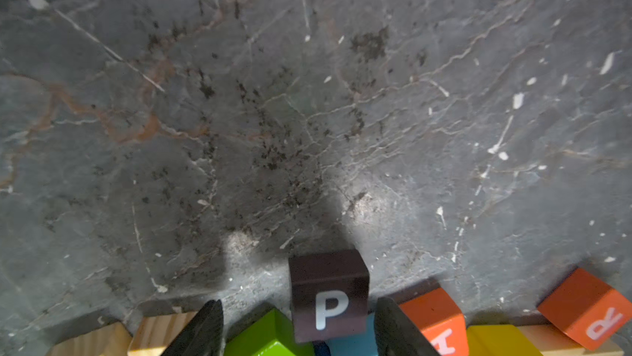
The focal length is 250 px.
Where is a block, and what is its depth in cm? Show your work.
Pixel: (435, 319)
Endpoints: (419, 296), (468, 352)
Apparent span = sqrt((468 - 419)**2 + (352 - 296)**2) = 74 px
Real span ~ 3.2 cm
Distance from the camera = focal length * real span / apparent span = 250 * 3.2 / 74 = 10.8 cm
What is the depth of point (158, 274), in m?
0.096
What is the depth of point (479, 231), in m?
0.111
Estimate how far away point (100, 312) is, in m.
0.098
